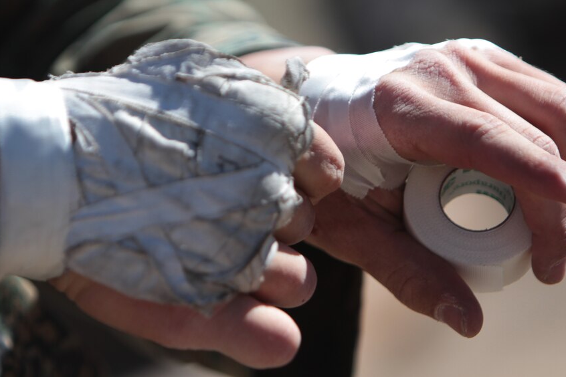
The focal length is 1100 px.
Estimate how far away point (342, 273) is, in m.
0.569
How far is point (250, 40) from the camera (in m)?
0.585
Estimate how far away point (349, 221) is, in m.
0.509
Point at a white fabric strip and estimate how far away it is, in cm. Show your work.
Position in the image: (31, 176)
Endpoints: (25, 80), (36, 278)
Size in the image = sqrt((36 - 25)^2 + (278 - 80)^2) = 198 px
Actual size ≈ 7.3 cm
Depth = focal length * actual size / size in the image = 1100 * 7.3 / 198 = 40.6 cm
